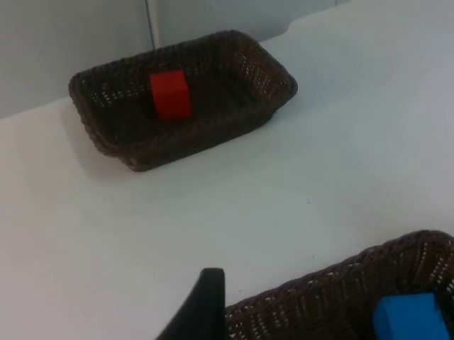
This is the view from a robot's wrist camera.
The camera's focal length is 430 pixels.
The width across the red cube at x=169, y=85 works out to 0.05 metres.
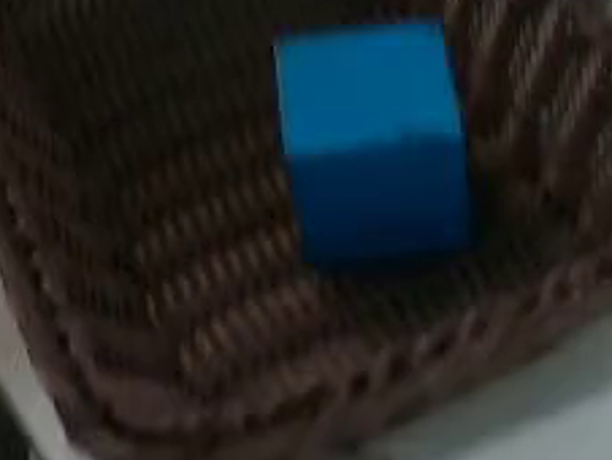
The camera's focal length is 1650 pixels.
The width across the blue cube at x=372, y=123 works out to 0.05 metres.
